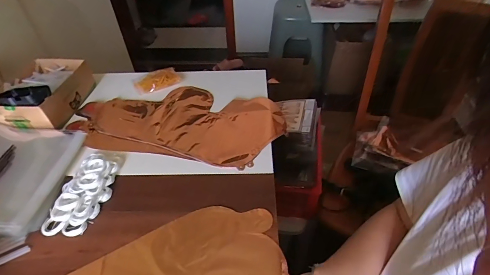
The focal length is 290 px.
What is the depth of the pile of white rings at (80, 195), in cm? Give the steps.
Edge pixels: (104, 155), (45, 236)
Real size ≈ 16.5 cm
Size in pixels = √((104 − 45)² + (236 − 155)²) = 100 px
Depth = focal length × real size / size in pixels = 290 × 16.5 / 100 = 47.9 cm
